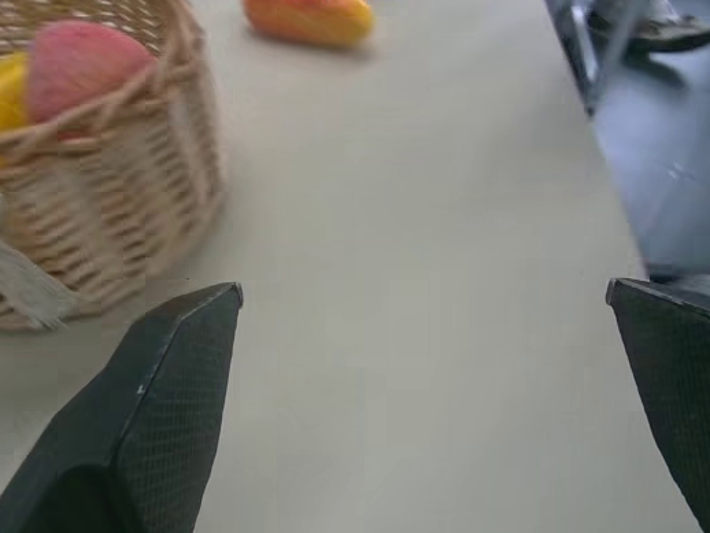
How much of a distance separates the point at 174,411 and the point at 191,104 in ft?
0.639

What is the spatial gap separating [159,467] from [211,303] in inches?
1.21

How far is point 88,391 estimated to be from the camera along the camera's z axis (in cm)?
6.5

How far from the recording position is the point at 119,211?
0.767ft

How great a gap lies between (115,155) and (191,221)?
0.180ft

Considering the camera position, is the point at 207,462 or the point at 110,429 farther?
the point at 207,462

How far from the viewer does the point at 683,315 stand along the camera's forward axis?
79 mm

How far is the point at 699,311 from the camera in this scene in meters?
0.076

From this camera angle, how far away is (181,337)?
75 mm

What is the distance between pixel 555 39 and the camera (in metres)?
0.491

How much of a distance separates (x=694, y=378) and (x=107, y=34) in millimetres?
273

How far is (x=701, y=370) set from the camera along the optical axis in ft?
0.243

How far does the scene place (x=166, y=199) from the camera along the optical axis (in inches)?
9.71

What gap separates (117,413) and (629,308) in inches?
3.27

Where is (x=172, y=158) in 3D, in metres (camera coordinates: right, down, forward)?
(-0.080, -0.047, 0.236)

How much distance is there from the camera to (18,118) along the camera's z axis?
0.262 metres

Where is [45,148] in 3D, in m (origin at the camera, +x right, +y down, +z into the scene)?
(-0.113, -0.043, 0.197)

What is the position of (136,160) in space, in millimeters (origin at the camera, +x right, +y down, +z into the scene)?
(-91, -44, 225)
